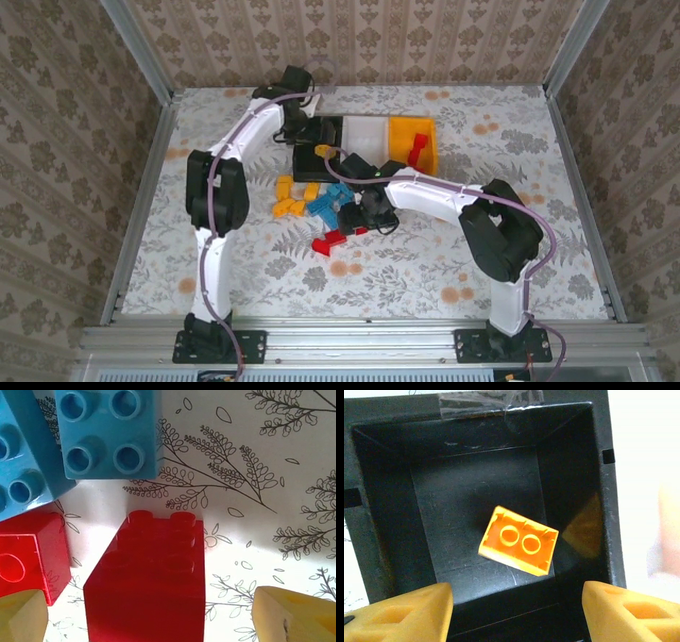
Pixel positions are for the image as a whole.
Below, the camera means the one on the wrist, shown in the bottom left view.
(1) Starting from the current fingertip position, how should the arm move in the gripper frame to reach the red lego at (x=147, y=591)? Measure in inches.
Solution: left: 0.0 in, up: 0.8 in and back: 0.6 in
